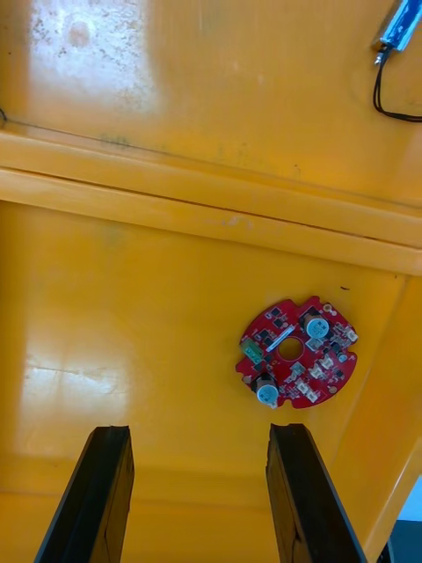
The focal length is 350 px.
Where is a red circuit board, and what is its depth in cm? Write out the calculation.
Pixel: (321, 368)
Edge pixels: (273, 381), (336, 310)
Apparent span = sqrt((336 - 273)^2 + (381 - 310)^2) = 95 px
True span: about 7.4 cm
Distance = focal length * true span / apparent span = 350 * 7.4 / 95 = 27.3 cm
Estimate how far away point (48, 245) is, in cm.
23.8
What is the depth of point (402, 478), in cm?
24.5
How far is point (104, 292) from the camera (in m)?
0.252
